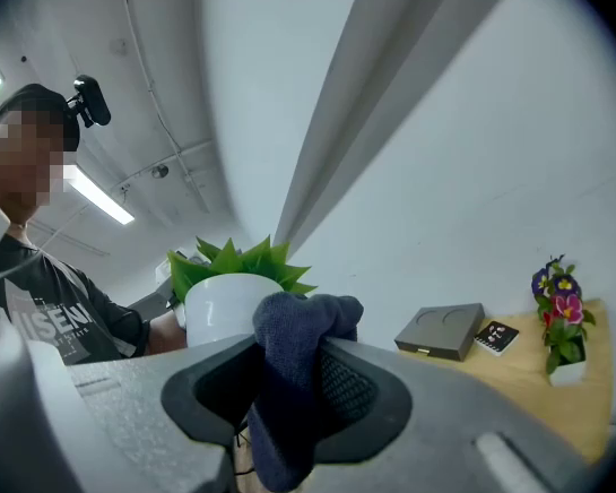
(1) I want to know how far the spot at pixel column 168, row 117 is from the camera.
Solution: 1.134 m
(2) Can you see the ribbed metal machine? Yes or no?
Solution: no
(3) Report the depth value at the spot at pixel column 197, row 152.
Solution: 1.684 m
